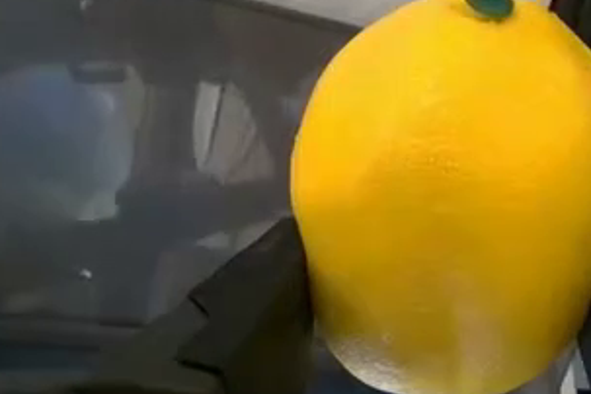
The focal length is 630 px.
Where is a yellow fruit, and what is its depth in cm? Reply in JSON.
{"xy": [455, 170], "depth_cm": 8.1}
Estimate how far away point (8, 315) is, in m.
0.20
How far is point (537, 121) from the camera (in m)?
0.08
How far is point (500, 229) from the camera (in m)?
0.08
